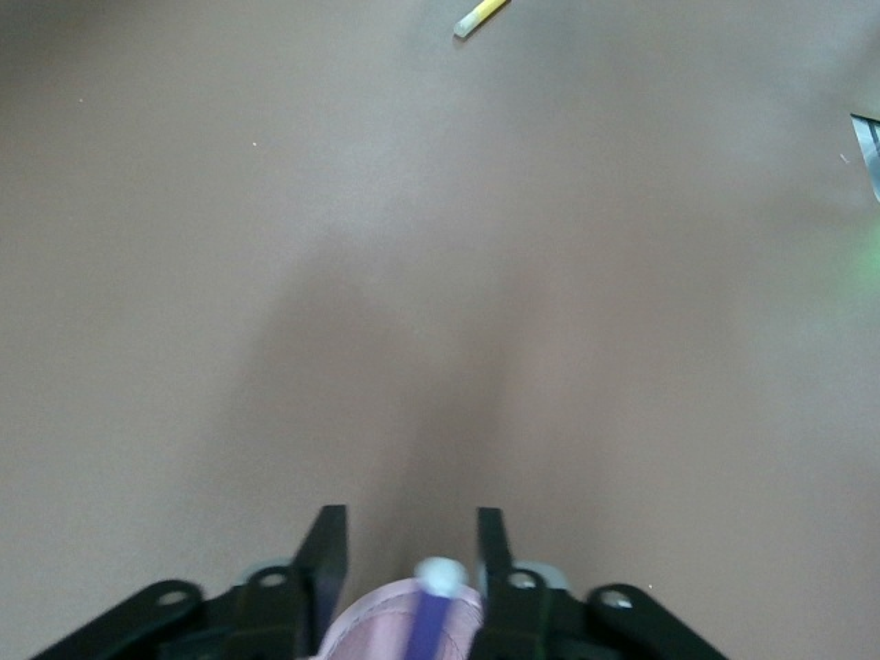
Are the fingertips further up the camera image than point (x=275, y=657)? yes
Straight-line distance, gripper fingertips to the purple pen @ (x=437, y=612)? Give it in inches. 3.0
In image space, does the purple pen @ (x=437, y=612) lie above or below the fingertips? below
